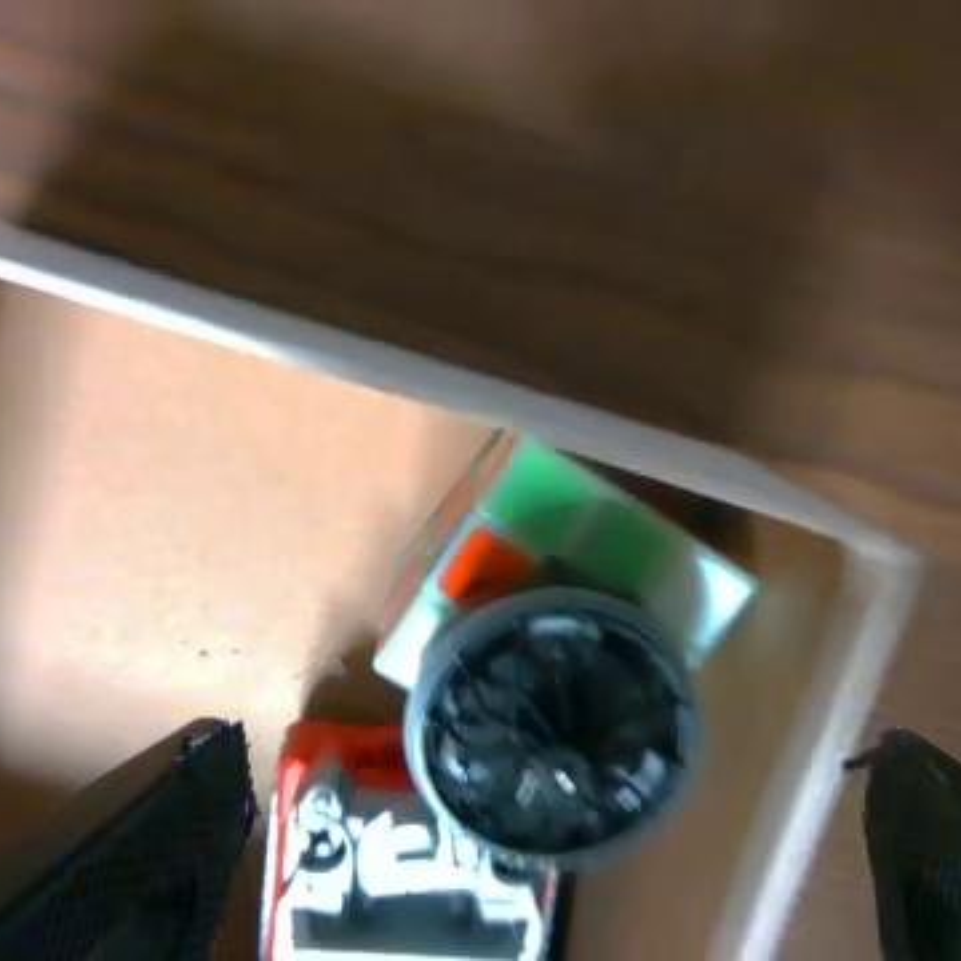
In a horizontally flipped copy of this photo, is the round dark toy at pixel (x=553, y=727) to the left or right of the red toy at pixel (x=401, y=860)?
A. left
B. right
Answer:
A. left
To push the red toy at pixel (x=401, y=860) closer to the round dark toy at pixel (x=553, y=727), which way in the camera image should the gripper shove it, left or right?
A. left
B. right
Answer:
B. right
